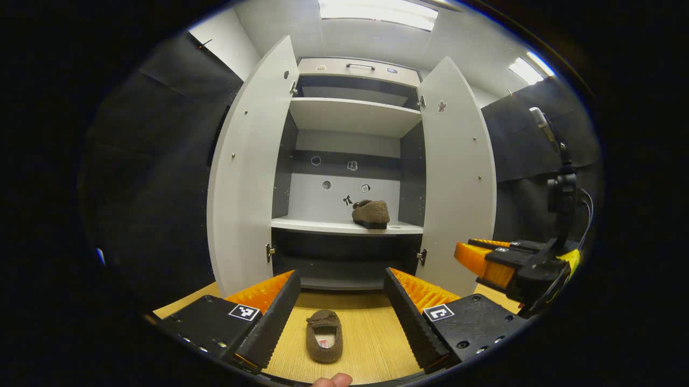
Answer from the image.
- How far from the camera would you say the white shoe cabinet @ [344, 115] is? Reply in plain English.
- 64.0 centimeters.
- Which object has the greater depth, pixel [304, 111] or pixel [330, 198]? Reply in plain English.
- Pixel [330, 198] is the more distant one.
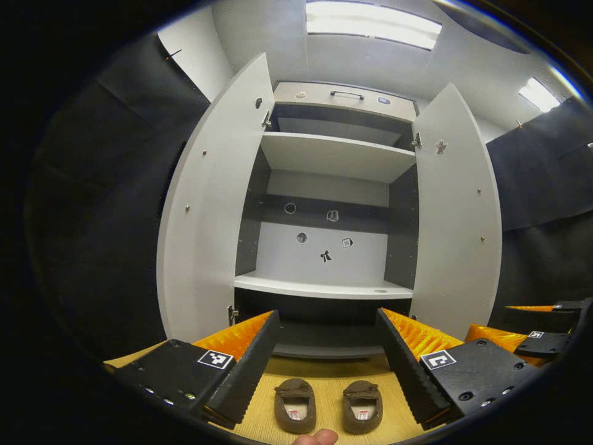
- How far from the camera would you say the open shoe cabinet @ [330, 204] is? Reply in plain English.
- 78.9 centimeters.
- Which object has the greater depth, pixel [435, 267] or pixel [343, 372]? Reply in plain English.
- Pixel [343, 372] is the more distant one.
